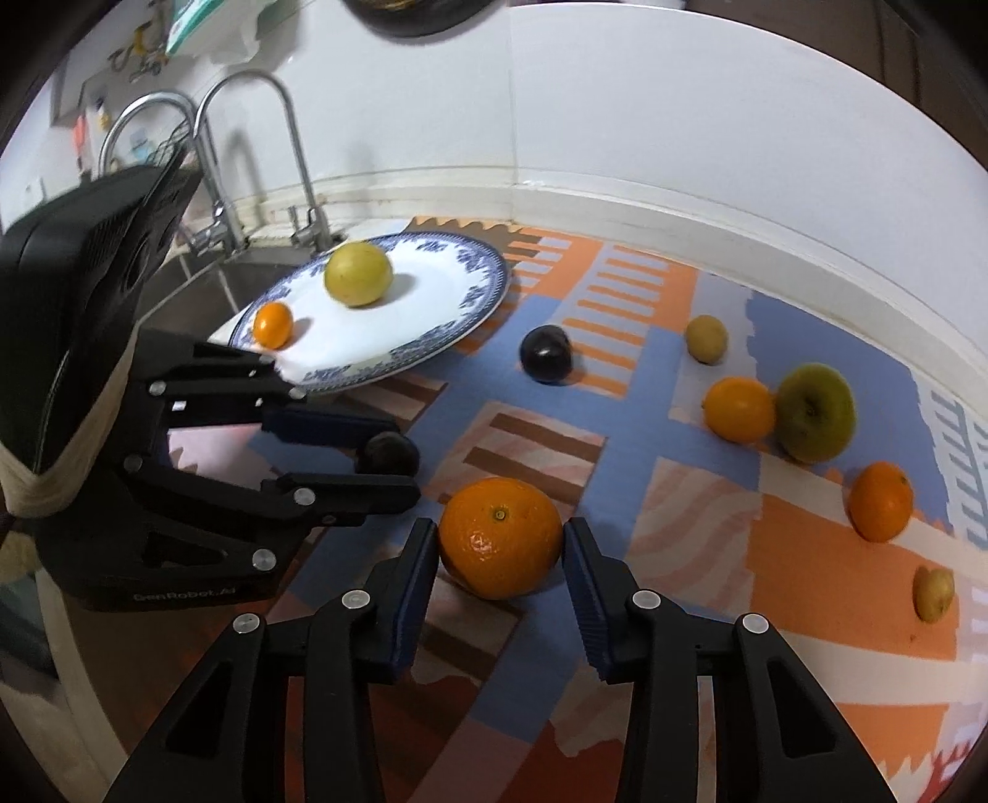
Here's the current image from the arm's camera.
Scanning the photo from right to left, which object comes up first: the large orange located at column 499, row 528 or the green apple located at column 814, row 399?
Answer: The green apple
Were the wrist camera rolled upside down about its lens axis, would the green apple show up to the right or left of the yellow fruit located at column 358, row 274?
Answer: Left
Suppose the yellow fruit located at column 358, row 274 gets towed away from the small orange located at column 739, row 408. Which side of the yellow fruit located at column 358, row 274 is at the back, left or right?
Answer: Right
Sweeping your gaze down the frame from its upper edge, which would you notice first, the green apple or the large orange located at column 499, row 528?
Answer: The green apple
After a 180-degree roll of the camera about its lens axis, is the large orange located at column 499, row 528 pictured to the left or right of the small orange located at column 739, row 408?
Answer: Right
